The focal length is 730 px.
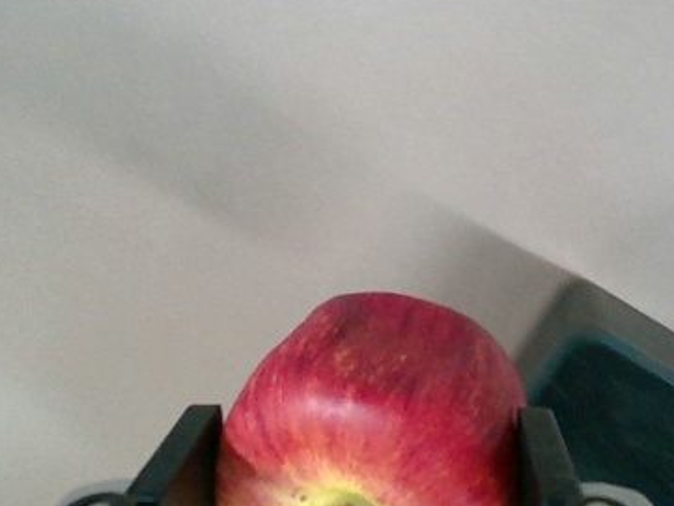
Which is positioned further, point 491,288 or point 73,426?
point 73,426

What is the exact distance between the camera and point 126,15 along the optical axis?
396mm

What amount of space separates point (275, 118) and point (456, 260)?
0.12 meters

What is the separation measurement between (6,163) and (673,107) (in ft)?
1.22

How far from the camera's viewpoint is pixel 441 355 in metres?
0.15

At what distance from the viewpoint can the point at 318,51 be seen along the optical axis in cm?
37.1

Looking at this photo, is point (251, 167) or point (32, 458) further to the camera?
point (32, 458)

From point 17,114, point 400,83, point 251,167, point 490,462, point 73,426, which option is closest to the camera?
point 490,462

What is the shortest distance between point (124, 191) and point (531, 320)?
9.38 inches

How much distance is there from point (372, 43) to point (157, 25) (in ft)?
0.39

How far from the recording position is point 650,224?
13.67 inches

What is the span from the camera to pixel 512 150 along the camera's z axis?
35.7cm

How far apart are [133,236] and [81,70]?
98 millimetres

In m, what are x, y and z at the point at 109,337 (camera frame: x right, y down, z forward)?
(-0.134, 0.049, 0.453)

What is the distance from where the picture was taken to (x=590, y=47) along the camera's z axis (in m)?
0.33

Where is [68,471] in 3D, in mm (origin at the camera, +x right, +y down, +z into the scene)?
(-168, 137, 488)

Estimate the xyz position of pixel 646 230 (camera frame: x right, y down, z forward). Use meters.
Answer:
(0.155, -0.011, 0.349)

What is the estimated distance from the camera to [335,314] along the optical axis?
0.16m

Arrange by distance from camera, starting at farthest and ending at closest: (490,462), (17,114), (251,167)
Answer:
1. (17,114)
2. (251,167)
3. (490,462)

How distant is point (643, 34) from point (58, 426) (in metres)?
0.41

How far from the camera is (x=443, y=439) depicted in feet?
0.45

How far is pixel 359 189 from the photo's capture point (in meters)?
0.39

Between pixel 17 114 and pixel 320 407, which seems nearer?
pixel 320 407
